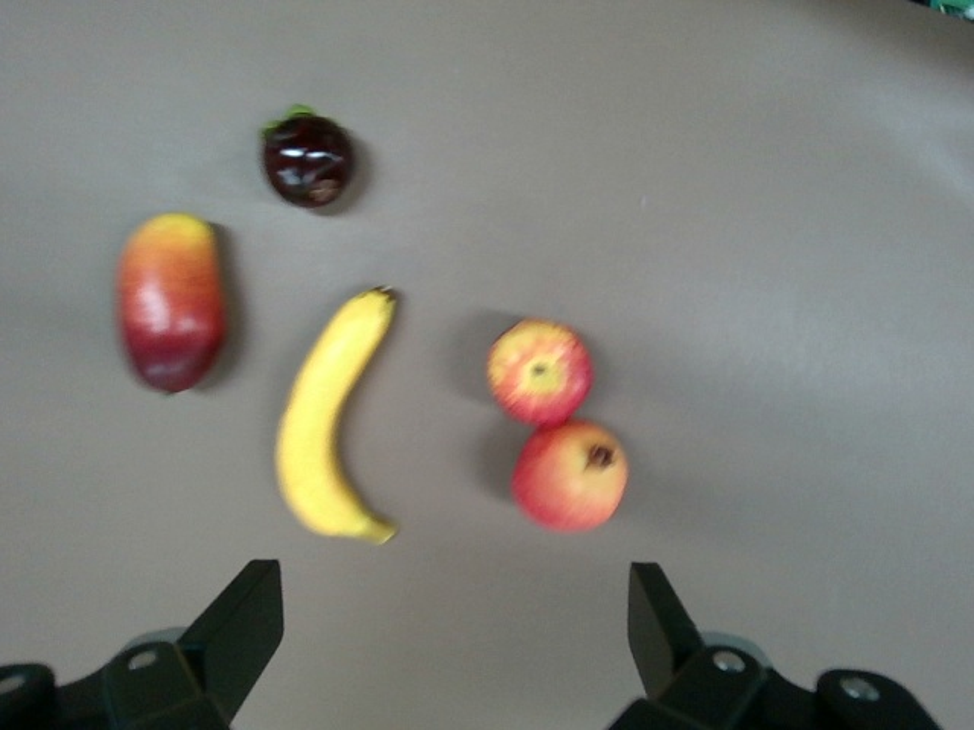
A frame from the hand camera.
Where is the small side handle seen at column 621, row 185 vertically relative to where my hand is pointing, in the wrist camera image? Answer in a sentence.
I can't tell, because I don't see any small side handle.
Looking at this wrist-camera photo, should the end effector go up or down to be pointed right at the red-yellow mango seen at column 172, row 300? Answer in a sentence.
In the wrist camera frame, the gripper points at the red-yellow mango seen at column 172, row 300 by going up.
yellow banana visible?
yes
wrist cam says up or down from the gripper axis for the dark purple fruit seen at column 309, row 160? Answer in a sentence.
In the wrist camera frame, the gripper points at the dark purple fruit seen at column 309, row 160 by going up.
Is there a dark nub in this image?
yes
